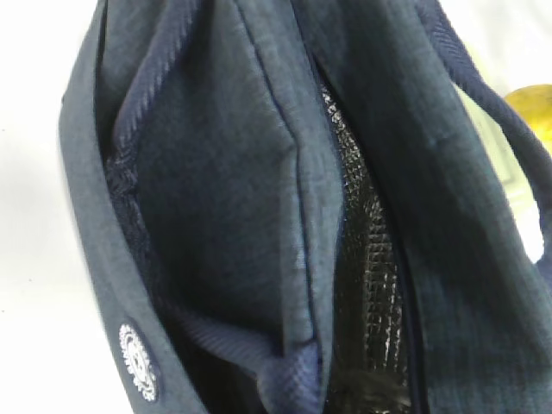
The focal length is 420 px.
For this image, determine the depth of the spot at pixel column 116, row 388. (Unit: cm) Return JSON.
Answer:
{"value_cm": 24.1}
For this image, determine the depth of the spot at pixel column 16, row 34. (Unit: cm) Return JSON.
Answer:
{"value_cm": 27.6}
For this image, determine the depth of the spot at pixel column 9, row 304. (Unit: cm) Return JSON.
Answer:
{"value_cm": 23.4}
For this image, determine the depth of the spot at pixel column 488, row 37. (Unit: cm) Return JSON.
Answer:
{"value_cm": 43.8}
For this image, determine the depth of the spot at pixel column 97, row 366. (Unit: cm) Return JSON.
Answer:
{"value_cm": 24.0}
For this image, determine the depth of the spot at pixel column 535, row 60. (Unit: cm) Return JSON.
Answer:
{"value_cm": 45.6}
